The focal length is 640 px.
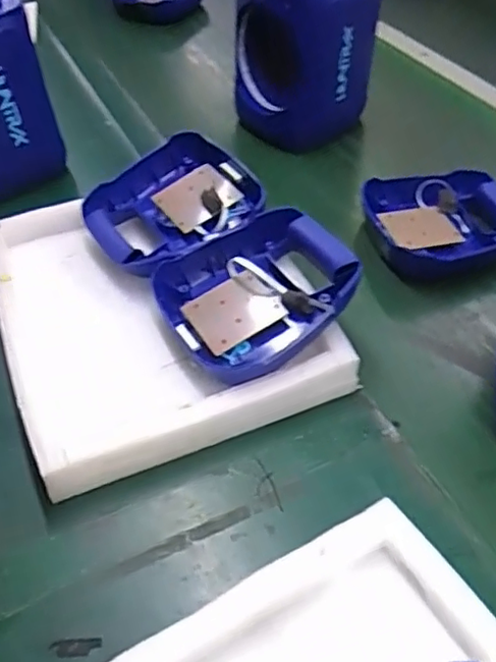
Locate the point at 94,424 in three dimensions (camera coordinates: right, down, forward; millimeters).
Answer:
(-127, 77, 529)

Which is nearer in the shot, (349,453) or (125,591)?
(125,591)

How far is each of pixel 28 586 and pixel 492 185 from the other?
0.678 metres

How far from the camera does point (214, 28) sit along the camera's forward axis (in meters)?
1.283

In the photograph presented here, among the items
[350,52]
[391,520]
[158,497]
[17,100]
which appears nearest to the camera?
[391,520]

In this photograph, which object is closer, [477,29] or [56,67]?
[56,67]

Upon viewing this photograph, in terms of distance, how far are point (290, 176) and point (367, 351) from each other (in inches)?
17.96

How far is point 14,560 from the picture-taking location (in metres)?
0.491

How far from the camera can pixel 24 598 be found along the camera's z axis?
1.542 feet

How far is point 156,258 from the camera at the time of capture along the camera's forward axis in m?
0.658

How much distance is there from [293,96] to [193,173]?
0.248 metres

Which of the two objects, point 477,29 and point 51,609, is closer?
point 51,609

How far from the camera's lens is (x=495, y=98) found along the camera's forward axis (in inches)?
44.61

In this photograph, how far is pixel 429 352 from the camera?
2.130 feet

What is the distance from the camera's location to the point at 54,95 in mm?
958

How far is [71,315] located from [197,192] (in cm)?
20.2

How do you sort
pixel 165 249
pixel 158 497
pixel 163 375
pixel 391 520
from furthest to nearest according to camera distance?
pixel 165 249 > pixel 163 375 > pixel 158 497 > pixel 391 520

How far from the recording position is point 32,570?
1.593 ft

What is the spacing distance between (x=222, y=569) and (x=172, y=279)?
29.0 cm

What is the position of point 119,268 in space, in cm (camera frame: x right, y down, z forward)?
(-13.8, -6.8, 68.7)

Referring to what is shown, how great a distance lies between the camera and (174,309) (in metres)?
0.634

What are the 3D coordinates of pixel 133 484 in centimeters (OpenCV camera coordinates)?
(-9.5, 12.8, 53.8)

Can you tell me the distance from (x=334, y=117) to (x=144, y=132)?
1.041 ft
